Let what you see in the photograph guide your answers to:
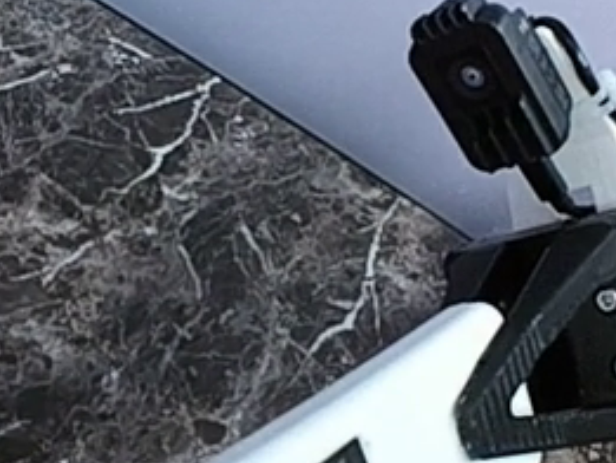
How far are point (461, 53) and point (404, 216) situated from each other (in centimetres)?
38.1

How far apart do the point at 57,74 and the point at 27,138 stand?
3.30 inches

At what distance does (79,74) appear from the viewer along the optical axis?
57.3cm

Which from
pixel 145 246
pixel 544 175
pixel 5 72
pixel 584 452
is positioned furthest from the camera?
pixel 5 72

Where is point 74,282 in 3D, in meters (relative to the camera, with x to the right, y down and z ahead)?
(-0.127, 0.028, 0.430)

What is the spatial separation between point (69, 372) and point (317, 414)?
0.25 metres

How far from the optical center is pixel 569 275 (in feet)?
0.71

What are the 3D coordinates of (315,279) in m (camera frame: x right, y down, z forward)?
(0.005, 0.031, 0.515)

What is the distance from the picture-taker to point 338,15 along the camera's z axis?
66.5 centimetres

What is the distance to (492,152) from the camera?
250 millimetres

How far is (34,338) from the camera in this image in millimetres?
391

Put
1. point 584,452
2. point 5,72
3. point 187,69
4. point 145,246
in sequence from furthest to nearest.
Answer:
point 187,69 > point 5,72 > point 584,452 > point 145,246

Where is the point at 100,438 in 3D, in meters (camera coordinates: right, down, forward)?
(-0.097, 0.099, 0.368)

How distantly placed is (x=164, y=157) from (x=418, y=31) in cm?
33.0

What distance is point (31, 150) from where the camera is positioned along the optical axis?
0.49 metres

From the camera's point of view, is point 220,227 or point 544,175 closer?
point 544,175

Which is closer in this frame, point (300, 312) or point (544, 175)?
point (544, 175)

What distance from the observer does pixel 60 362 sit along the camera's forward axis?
38.8 cm

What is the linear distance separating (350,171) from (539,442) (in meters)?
0.43

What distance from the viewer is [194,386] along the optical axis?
416mm

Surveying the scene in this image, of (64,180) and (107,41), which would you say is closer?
(64,180)

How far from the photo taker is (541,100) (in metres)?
0.23

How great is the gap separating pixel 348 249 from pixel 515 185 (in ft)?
0.94
